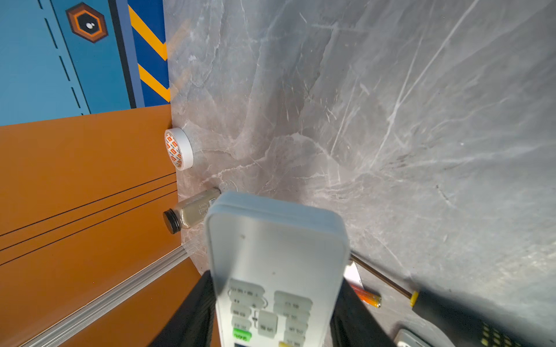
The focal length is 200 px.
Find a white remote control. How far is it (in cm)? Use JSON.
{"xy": [279, 245], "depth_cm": 6.9}
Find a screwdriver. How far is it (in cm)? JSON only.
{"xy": [466, 329], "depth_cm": 14.9}
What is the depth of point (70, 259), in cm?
49.1
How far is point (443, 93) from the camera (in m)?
0.129
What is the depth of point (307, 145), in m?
0.218
